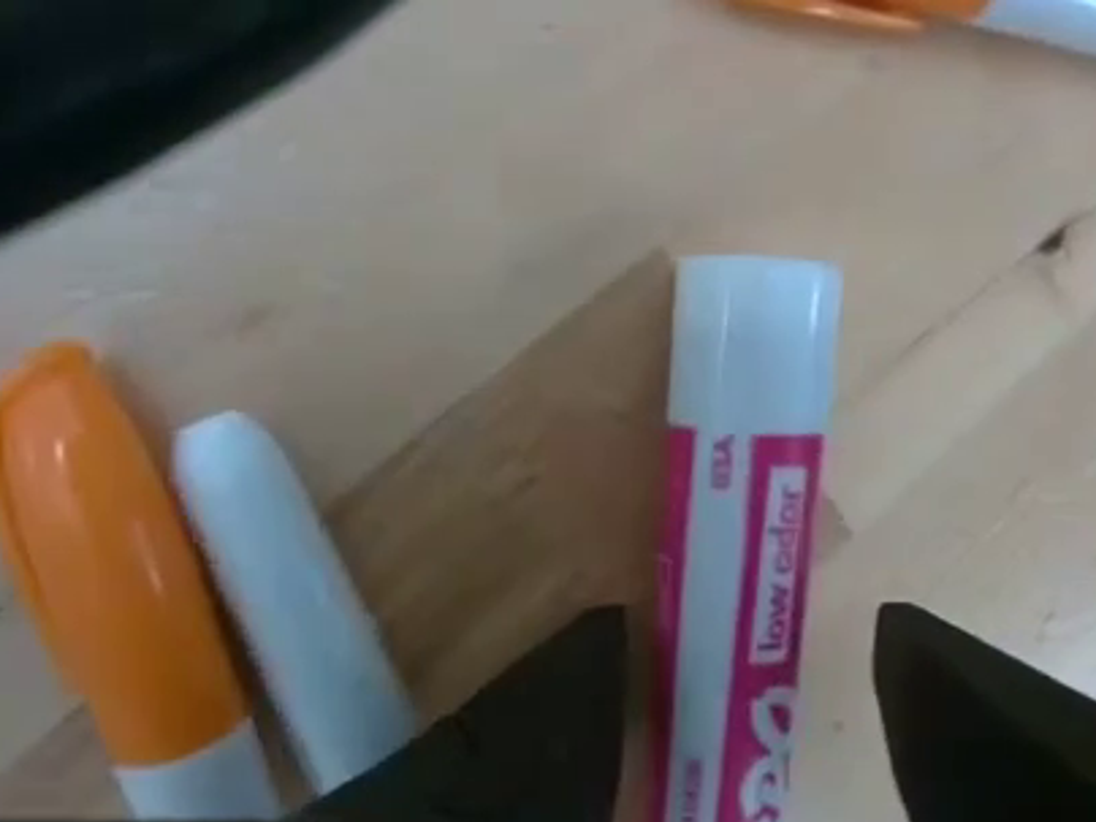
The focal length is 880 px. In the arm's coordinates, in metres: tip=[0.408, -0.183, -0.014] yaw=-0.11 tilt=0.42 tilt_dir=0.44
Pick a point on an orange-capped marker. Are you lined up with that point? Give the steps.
Orange-capped marker: pixel (88, 543)
Spot straight below the gripper: (757, 649)
Error right in the image: about -0.068 m
Error up in the image: about 0.020 m
Image right, in the arm's axes = (cos(yaw), sin(yaw)) = (cos(-0.11), sin(-0.11)) = (0.994, -0.110)
Image up, in the arm's axes = (-sin(yaw), cos(yaw)) = (0.110, 0.994)
Move = error right * image right + error up * image up = -0.068 * (0.994, -0.110) + 0.020 * (0.110, 0.994) = (-0.065, 0.027) m
Target = tip + move = (0.408, -0.183) + (-0.065, 0.027) = (0.343, -0.156) m
Distance to move = sqrt((-0.065)^2 + 0.027^2) = 0.070 m
Lined up (within 0.02 m)? 0.070 >= 0.02, so no
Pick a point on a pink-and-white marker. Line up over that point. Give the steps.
Pink-and-white marker: pixel (736, 489)
Spot straight below the gripper: (757, 649)
Error right in the image: about -0.013 m
Error up in the image: about 0.023 m
Image right, in the arm's axes = (cos(yaw), sin(yaw)) = (cos(-0.11), sin(-0.11)) = (0.994, -0.110)
Image up, in the arm's axes = (-sin(yaw), cos(yaw)) = (0.110, 0.994)
Move = error right * image right + error up * image up = -0.013 * (0.994, -0.110) + 0.023 * (0.110, 0.994) = (-0.010, 0.024) m
Target = tip + move = (0.408, -0.183) + (-0.010, 0.024) = (0.398, -0.159) m
Distance to move = sqrt((-0.010)^2 + 0.024^2) = 0.026 m
Already lined up (within 0.02 m)? 0.026 >= 0.02, so no
